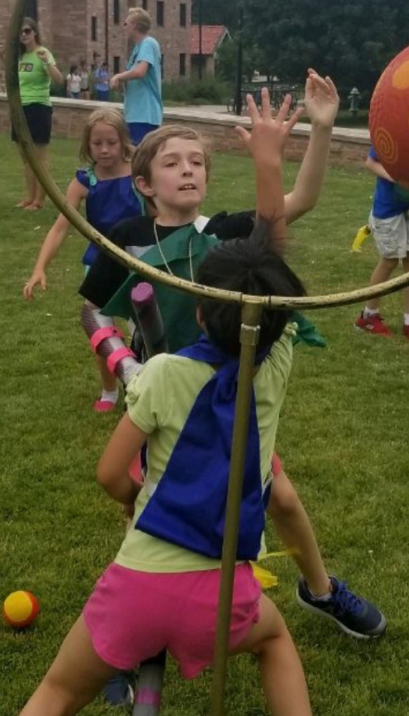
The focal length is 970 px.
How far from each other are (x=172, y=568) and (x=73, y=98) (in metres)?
22.7

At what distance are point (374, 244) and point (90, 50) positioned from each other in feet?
111

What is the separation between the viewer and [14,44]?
1627mm

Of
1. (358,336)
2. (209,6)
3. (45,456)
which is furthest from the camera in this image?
(209,6)

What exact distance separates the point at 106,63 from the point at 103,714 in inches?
1562

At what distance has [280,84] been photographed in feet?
18.9

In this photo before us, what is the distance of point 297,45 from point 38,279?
317 cm

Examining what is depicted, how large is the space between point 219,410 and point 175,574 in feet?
1.25

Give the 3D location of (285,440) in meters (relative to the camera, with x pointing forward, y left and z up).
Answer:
(5.07, -0.43, -0.43)

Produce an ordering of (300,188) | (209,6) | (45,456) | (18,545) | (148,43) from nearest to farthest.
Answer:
(300,188) → (18,545) → (45,456) → (148,43) → (209,6)

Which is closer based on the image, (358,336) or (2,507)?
(2,507)

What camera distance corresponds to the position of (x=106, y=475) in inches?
85.6

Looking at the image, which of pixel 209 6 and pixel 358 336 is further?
pixel 209 6

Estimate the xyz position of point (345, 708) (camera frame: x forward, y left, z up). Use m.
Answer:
(2.89, -0.43, -1.06)

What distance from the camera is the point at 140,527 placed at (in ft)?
7.00

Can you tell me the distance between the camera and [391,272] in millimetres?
7212

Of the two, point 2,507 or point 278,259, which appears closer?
point 278,259

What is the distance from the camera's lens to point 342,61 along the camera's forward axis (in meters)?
5.06

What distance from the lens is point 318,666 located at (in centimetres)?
311

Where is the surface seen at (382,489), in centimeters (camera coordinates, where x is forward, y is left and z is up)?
(447, -83, -61)

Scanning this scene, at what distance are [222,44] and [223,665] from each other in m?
10.2

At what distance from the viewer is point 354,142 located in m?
15.3

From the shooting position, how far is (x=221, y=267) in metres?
1.98
